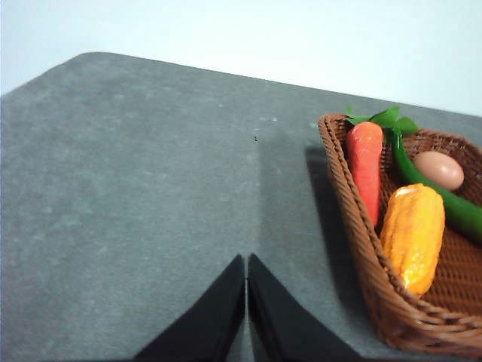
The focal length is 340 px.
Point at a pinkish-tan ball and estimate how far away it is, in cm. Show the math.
Position in the image: (438, 170)
Opposite edges: (419, 153), (461, 183)
Size in the image = √((461 - 419)² + (183 - 153)²) = 52 px
Actual size ≈ 5.7 cm
Distance from the camera = focal length × actual size / size in the image = 340 × 5.7 / 52 = 37.3 cm
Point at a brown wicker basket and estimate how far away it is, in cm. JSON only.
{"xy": [354, 227], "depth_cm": 24.7}
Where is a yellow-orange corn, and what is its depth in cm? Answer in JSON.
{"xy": [413, 236], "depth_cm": 25.7}
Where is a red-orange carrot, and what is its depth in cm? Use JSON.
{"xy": [367, 161], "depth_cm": 35.6}
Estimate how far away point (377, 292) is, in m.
0.205
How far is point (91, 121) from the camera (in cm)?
44.9
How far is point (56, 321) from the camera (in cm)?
21.9
